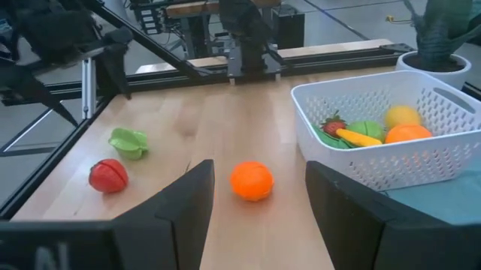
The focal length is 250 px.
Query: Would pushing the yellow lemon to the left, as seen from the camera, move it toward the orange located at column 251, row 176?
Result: yes
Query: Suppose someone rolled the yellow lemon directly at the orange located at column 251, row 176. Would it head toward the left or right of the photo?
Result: left
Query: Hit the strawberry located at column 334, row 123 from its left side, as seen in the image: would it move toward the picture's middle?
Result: no
